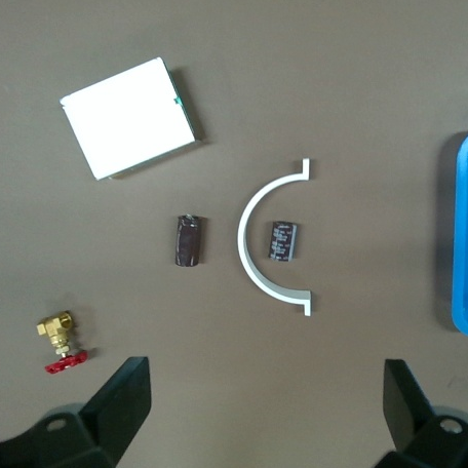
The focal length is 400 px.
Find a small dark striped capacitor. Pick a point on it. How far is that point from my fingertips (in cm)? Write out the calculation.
Where the fingertips would meet: at (266, 380), depth ≈ 16.4 cm
Small dark striped capacitor: at (282, 241), depth ≈ 49.2 cm
Forward = object depth − fingertip depth = 49.2 − 16.4 = 32.8 cm
Right of the fingertips ≈ -0.1 cm
Down from the fingertips ≈ -4.8 cm
Straight-line distance = √(forward² + right² + down²) = √(32.8² + (-0.1)² + (-4.8)²) = 33.1 cm
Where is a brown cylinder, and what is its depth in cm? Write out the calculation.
Pixel: (187, 241)
Edges: (187, 265), (191, 215)
Span in the image = √((191 − 187)² + (265 − 215)²) = 50 px
True span ≈ 6.4 cm
Distance from the camera = focal length × true span ÷ span in the image = 400 × 6.4 ÷ 50 = 51.2 cm
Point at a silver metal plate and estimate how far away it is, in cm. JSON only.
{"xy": [129, 118], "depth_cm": 45.6}
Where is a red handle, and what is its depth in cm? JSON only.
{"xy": [67, 362], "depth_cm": 53.0}
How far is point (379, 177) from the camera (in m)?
0.503
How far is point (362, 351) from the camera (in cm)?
54.7
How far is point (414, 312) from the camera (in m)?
0.536
